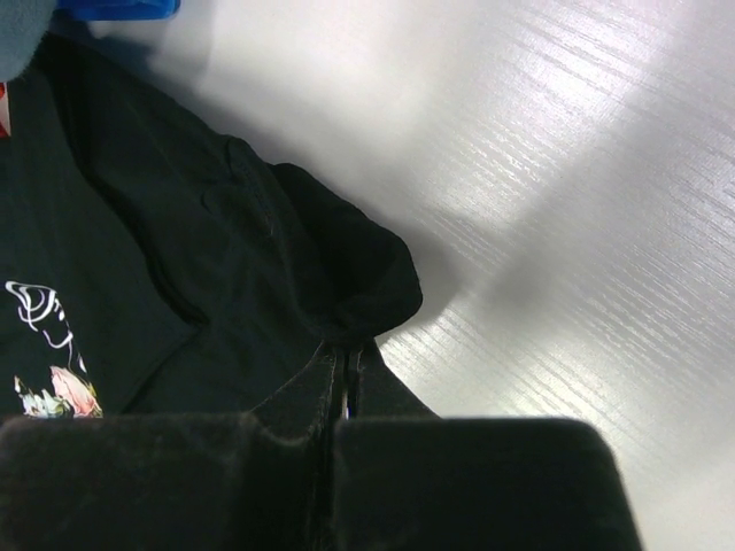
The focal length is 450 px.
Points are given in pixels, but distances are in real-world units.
d(the point at (503, 149), the point at (277, 181)) = 3.3 inches
depth separation the point at (503, 149) to the point at (277, 181) = 1.0 inches
depth at the point at (201, 106) = 7.9 inches
the point at (223, 328) observed depth = 8.1 inches
distance camera to the point at (126, 406) = 9.9 inches
